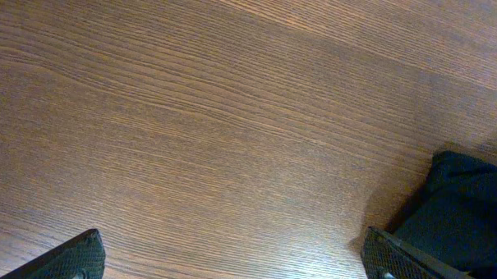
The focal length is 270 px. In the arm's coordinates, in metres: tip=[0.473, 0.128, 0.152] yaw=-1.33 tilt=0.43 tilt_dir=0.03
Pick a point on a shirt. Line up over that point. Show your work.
Shirt: at (463, 206)
Going straight down, the gripper lands at: (216, 177)
Error right in the image ≈ 0.257 m
Error up in the image ≈ -0.030 m
Image right, in the arm's axes = (cos(yaw), sin(yaw)) = (cos(-1.33), sin(-1.33)) = (0.238, -0.971)
Image up, in the arm's axes = (-sin(yaw), cos(yaw)) = (0.971, 0.238)
Move = error right · image right + error up · image up = 0.257 · (0.238, -0.971) + (-0.030) · (0.971, 0.238) = (0.032, -0.257) m
Goal = tip + move = (0.473, 0.128) + (0.032, -0.257) = (0.505, -0.129) m
Length of the move = √(0.032² + (-0.257)²) = 0.259 m
Lined up before the move (within 0.02 m)? 0.259 ≥ 0.02, so no
